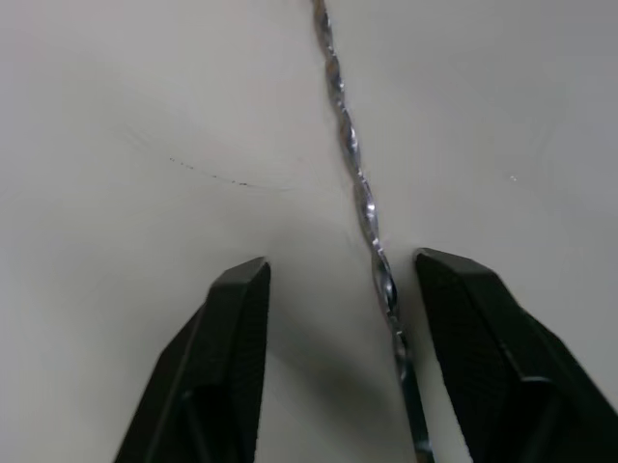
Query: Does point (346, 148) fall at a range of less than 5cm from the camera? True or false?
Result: false
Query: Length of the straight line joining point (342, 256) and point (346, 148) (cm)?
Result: It comes to 2.9cm.
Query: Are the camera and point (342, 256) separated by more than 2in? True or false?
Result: true
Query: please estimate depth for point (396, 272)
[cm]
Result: Depth: 9.8cm.
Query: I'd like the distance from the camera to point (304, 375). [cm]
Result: Its depth is about 9.6cm.
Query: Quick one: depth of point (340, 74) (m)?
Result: It's about 0.106m away.
